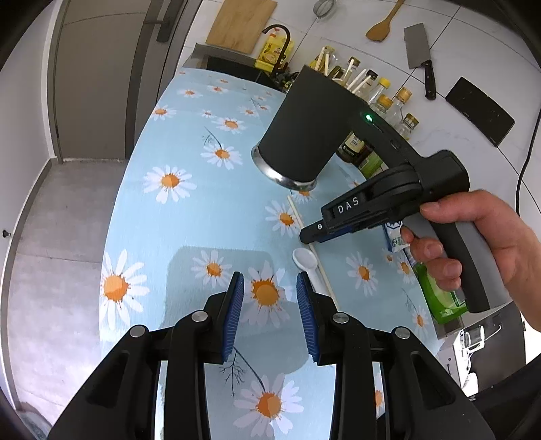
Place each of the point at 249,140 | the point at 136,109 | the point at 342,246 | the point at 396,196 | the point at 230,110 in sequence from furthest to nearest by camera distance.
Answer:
the point at 136,109
the point at 230,110
the point at 249,140
the point at 342,246
the point at 396,196

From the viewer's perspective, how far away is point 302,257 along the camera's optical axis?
230mm

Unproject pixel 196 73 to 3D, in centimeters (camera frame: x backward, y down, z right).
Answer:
(-48.6, -47.3, -23.3)

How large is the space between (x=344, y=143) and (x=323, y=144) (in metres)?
0.247

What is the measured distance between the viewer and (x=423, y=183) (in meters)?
0.112

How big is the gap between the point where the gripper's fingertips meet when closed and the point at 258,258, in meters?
0.080

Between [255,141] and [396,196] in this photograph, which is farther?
[255,141]

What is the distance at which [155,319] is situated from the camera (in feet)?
0.432

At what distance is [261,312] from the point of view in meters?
0.176

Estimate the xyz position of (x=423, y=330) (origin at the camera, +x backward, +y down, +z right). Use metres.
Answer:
(-0.254, 0.178, 0.260)

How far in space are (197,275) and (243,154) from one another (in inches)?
8.15

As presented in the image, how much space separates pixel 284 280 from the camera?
20.7cm

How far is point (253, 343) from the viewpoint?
0.155 m

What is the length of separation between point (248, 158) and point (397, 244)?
0.996ft

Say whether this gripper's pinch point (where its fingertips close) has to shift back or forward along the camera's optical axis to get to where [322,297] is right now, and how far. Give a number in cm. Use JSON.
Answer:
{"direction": "back", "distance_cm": 3.4}

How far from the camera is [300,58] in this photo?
83.2cm

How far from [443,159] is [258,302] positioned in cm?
18.9

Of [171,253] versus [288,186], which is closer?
[171,253]

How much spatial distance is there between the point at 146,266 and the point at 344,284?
21.6cm

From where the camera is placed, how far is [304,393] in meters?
0.140

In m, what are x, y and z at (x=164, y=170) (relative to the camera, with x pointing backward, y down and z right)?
(-0.220, -0.067, -0.129)

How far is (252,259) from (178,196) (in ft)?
0.348

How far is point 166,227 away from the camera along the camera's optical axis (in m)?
0.183

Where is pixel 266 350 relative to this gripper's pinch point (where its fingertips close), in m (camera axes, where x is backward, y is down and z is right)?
(-0.025, 0.070, -0.004)

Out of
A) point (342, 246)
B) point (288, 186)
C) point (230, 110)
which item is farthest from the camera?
point (230, 110)

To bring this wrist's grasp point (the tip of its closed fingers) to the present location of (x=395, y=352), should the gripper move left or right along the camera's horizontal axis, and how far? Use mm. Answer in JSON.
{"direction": "right", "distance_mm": 45}
